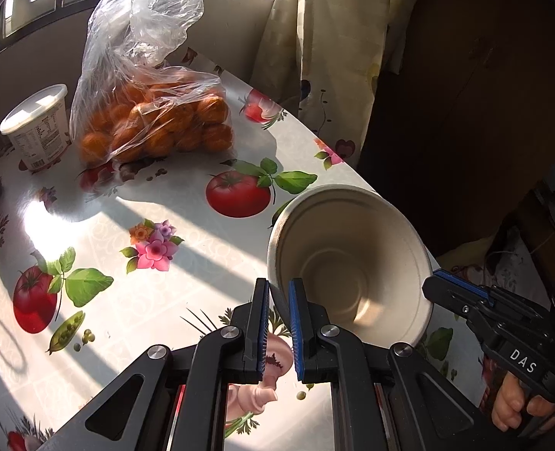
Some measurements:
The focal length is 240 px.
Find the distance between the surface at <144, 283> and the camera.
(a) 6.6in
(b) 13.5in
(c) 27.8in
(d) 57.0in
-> a
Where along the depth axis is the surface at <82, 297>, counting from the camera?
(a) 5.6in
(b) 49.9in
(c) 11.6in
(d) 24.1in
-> a
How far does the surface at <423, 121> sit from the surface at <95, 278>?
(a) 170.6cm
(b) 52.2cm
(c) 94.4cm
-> c
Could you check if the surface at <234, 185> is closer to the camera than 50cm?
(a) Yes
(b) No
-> a
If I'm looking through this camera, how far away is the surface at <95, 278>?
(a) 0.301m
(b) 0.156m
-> b
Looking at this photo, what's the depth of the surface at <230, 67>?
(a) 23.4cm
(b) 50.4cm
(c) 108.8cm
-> b
